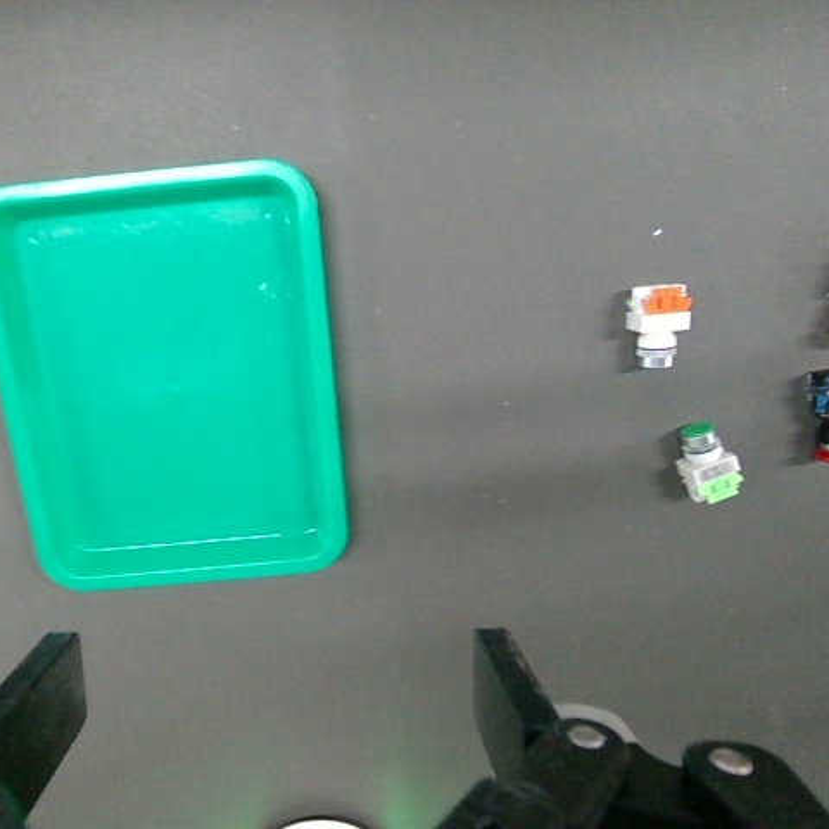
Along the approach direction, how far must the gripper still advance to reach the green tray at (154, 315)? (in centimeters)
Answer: 38.5
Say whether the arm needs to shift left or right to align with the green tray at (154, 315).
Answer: left
